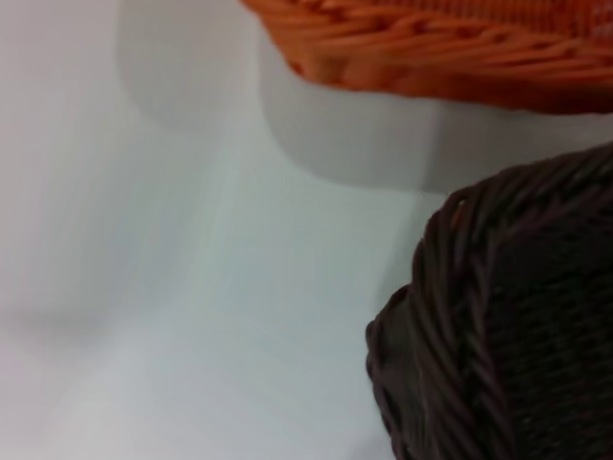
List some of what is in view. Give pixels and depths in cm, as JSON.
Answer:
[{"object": "brown basket", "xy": [534, 335], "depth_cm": 27.0}]

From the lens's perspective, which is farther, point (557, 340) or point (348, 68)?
point (557, 340)

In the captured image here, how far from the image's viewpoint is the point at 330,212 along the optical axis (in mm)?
270

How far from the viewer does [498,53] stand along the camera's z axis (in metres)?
0.185

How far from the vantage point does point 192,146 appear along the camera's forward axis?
26.4 cm

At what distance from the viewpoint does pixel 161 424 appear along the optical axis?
0.247m

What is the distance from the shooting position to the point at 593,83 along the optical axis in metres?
0.191

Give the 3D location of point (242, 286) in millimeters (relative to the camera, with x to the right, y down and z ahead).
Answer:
(-26, 23, 259)

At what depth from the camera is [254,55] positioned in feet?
0.897

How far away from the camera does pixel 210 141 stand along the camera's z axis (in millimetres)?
265

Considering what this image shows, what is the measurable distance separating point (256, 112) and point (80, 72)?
0.072m

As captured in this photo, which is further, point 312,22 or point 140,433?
point 140,433

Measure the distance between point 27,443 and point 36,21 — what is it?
164 mm

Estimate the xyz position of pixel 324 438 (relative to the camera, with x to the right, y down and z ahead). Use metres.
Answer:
(0.007, 0.084, 0.256)

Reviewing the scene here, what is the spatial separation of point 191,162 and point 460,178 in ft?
0.386

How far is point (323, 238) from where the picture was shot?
26.8 centimetres

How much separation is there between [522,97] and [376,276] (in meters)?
0.092

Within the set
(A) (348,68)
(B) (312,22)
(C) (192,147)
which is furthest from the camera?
(C) (192,147)
